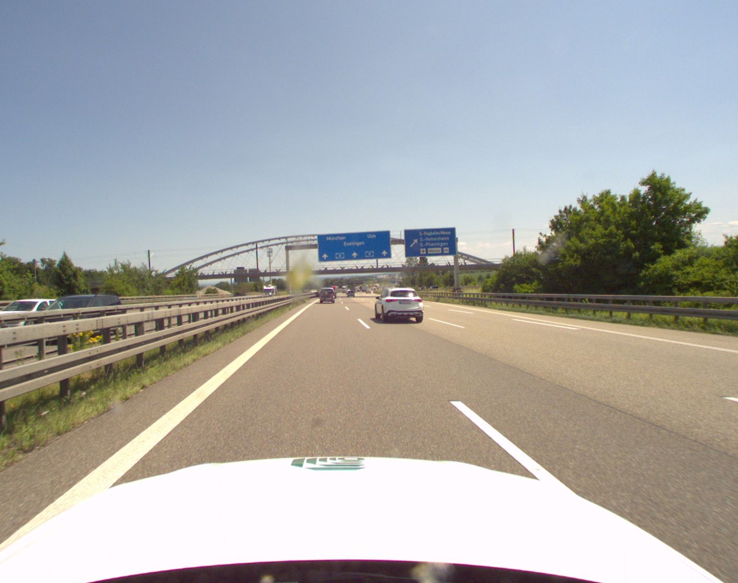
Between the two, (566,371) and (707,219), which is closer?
(566,371)

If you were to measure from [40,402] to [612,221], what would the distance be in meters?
30.2

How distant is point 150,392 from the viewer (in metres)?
6.70

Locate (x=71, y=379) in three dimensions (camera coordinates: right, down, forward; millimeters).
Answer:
(-3865, 1129, 5450)

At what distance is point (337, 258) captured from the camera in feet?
186

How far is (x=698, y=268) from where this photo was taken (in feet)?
77.8

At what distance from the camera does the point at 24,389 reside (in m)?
4.54

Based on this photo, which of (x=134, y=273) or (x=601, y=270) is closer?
(x=601, y=270)

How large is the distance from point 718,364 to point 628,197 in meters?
21.5

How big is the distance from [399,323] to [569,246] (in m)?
14.5

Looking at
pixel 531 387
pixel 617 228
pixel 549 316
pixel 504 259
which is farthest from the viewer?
pixel 504 259

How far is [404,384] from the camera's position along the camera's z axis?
7.47 metres

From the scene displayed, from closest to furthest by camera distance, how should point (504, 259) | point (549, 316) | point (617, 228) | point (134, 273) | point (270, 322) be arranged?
point (270, 322) → point (549, 316) → point (617, 228) → point (504, 259) → point (134, 273)

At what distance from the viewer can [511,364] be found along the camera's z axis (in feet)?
31.9

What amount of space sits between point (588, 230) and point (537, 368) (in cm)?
2397

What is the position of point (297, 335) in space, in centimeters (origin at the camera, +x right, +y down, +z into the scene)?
(-255, 152, 1553)

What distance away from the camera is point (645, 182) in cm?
2804

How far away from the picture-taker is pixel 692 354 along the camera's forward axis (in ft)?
36.8

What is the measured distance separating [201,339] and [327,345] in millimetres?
4092

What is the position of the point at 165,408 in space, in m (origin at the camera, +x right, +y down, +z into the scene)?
(-2.75, 1.55, 5.81)

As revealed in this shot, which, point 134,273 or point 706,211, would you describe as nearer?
point 706,211

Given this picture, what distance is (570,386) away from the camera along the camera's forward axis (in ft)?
24.9

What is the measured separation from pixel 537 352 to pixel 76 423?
33.9 feet
